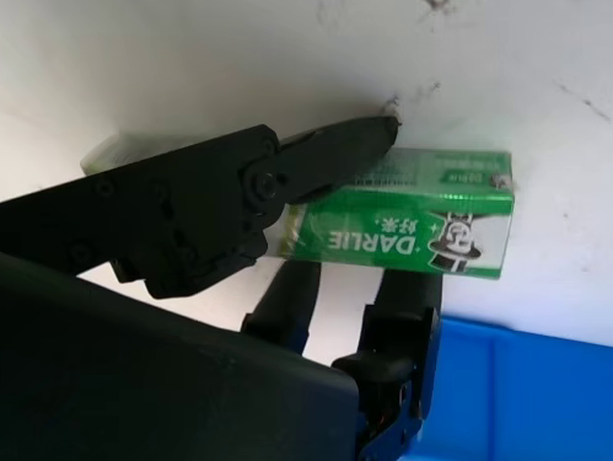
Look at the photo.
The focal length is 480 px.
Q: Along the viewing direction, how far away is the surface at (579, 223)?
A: ~18.0 cm
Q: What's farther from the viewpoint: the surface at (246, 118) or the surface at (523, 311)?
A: the surface at (523, 311)
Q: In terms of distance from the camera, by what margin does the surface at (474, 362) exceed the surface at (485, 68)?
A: ~8.7 cm
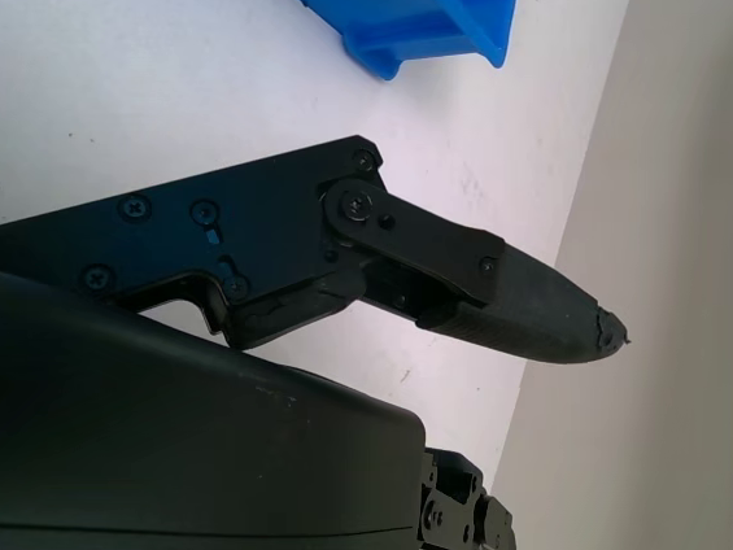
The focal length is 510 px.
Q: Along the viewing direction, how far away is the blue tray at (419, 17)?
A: ~21.9 cm
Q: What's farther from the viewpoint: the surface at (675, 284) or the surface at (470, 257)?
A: the surface at (675, 284)
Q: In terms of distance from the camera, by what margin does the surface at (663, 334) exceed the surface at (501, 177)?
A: ~6.9 cm
